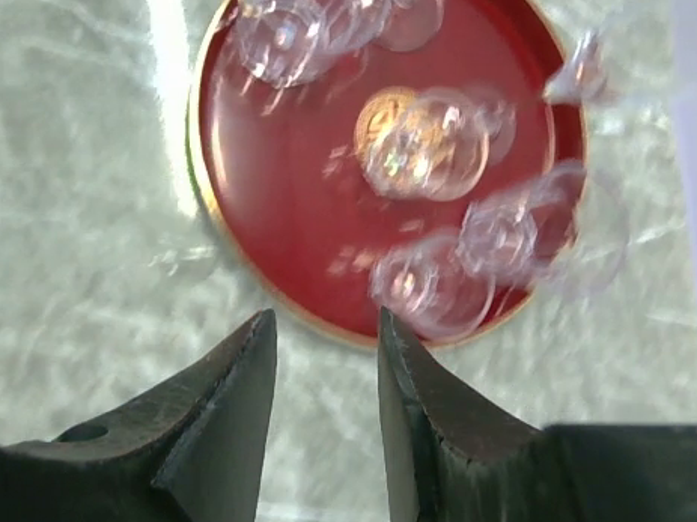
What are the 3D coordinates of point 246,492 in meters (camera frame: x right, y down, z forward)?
(-0.020, 0.046, 0.117)

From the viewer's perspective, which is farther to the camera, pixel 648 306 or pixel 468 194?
pixel 648 306

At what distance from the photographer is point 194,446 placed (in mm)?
77

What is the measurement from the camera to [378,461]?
42.4 cm

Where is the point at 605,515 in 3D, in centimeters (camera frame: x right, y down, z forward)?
(1.4, 1.3, 3.1)

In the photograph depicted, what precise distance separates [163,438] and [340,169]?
0.355 m

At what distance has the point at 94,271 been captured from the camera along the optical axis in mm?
362

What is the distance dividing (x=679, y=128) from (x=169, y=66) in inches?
17.45

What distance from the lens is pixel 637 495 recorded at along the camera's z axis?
0.032 meters

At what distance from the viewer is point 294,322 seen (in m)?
0.406

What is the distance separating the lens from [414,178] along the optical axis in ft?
1.422

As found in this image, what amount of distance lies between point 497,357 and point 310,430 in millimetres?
157

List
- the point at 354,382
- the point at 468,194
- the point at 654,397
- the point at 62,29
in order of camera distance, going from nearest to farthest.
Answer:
the point at 62,29 → the point at 354,382 → the point at 468,194 → the point at 654,397

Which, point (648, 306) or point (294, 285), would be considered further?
point (648, 306)

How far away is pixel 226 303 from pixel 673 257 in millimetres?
397

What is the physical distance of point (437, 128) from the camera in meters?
0.442

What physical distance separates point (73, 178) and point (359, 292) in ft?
0.653

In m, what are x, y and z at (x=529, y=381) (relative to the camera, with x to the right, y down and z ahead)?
(0.143, 0.095, 0.471)

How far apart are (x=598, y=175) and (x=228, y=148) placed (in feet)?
1.024

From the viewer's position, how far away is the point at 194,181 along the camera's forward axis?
385 mm

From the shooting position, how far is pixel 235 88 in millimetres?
391

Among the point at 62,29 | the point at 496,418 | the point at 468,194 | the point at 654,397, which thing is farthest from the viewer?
the point at 654,397

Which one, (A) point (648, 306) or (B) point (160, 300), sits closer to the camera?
(B) point (160, 300)
